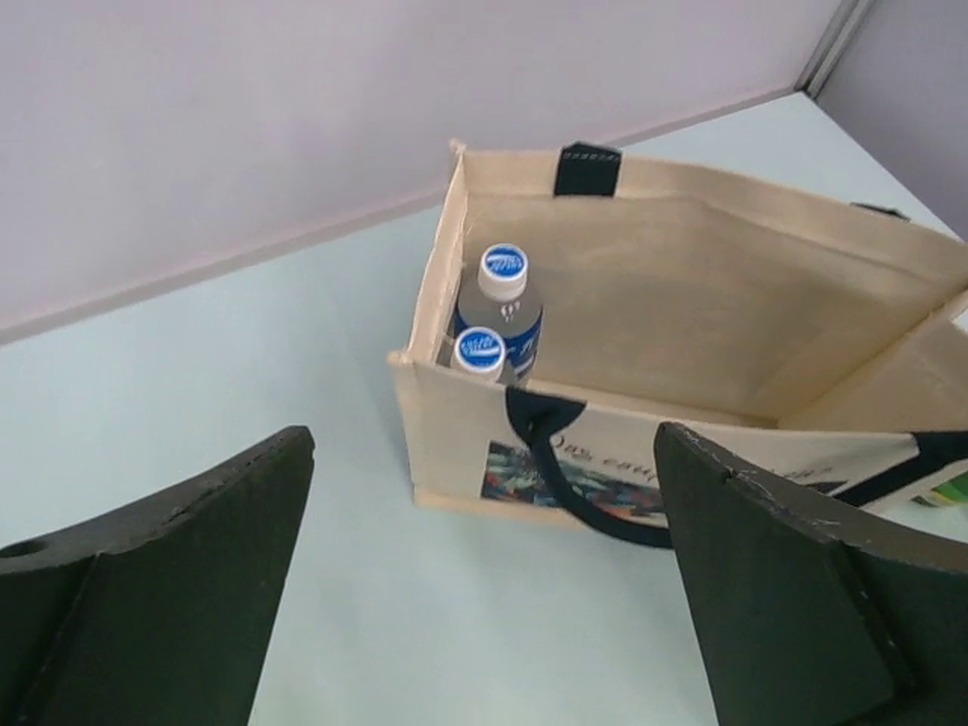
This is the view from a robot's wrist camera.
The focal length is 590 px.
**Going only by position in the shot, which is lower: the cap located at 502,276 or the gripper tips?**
the gripper tips

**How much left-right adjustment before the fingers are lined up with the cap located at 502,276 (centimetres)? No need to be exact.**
right by 1 centimetre

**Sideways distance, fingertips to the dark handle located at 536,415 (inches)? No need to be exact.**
right by 1 inch

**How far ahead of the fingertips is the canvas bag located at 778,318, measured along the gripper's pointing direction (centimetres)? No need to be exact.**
23 centimetres

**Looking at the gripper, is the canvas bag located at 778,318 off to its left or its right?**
right

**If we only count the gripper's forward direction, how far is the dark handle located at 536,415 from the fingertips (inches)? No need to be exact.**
3 inches

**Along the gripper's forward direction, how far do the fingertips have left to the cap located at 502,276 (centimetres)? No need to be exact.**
20 centimetres

